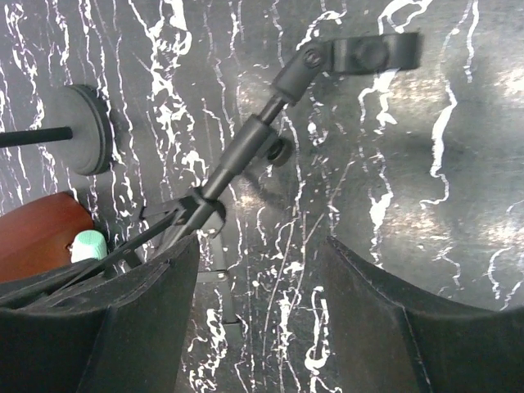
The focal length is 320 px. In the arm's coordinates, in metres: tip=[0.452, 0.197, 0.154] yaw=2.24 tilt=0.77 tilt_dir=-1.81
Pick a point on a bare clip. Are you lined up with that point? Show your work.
Bare clip: at (377, 52)
Going straight down, the gripper lands at: (345, 183)
Gap right in the picture: about 0.023 m
Gap up in the picture: about 0.092 m
Picture right, in the arm's axes = (cos(yaw), sin(yaw)) = (cos(2.24), sin(2.24)) = (-0.620, 0.784)
Picture up, in the arm's axes = (-sin(yaw), cos(yaw)) = (-0.784, -0.620)
Move = gap right * picture right + gap up * picture up = 0.023 * (-0.620, 0.784) + 0.092 * (-0.784, -0.620) = (-0.086, -0.039) m
Goal = tip + move = (0.452, 0.197) + (-0.086, -0.039) = (0.366, 0.158) m
Length of the move = sqrt((-0.086)^2 + (-0.039)^2) = 0.094 m
Lined up (within 0.02 m)? 0.094 >= 0.02, so no
